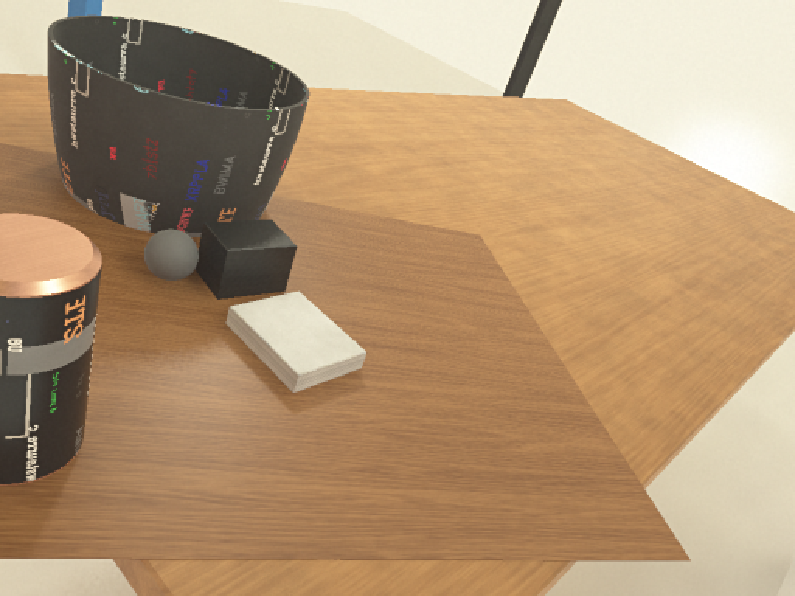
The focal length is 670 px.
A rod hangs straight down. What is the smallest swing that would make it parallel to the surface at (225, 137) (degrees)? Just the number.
3
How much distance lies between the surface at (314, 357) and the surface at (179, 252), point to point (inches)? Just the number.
5
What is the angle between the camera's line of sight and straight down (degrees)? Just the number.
61
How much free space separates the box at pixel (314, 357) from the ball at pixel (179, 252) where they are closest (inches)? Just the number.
2
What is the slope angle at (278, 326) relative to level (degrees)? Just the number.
0
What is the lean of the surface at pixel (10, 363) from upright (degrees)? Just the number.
0
